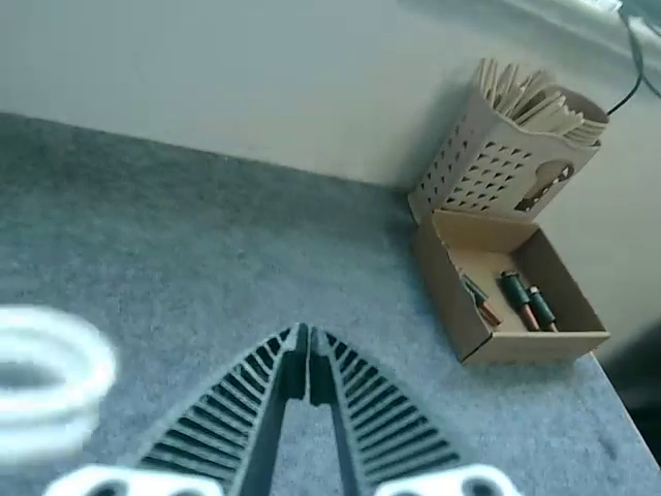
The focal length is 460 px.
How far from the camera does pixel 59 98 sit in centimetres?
47.9

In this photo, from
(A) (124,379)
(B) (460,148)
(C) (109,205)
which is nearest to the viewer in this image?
(A) (124,379)

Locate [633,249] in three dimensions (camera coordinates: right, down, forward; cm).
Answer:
(54.8, 0.2, 88.8)

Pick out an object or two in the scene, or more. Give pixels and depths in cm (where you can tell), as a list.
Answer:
- white ring (45, 377)
- cardboard box (505, 341): 46.5 cm

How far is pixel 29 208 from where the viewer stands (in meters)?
0.403

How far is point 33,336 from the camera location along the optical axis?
0.335m

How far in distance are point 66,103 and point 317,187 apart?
0.285 m

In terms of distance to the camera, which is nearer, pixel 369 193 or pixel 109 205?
pixel 109 205

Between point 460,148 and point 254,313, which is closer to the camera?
point 254,313

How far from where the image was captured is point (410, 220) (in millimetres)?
620

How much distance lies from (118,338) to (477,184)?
0.439m

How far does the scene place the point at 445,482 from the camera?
0.261 feet

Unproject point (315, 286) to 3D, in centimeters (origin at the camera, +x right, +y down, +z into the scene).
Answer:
(-3.0, 3.8, 46.3)

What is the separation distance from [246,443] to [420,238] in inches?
19.11

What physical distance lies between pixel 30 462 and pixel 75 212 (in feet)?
0.715

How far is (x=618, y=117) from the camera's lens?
0.629 meters

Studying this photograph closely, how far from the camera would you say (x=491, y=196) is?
24.14 inches

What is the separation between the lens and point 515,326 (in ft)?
1.838
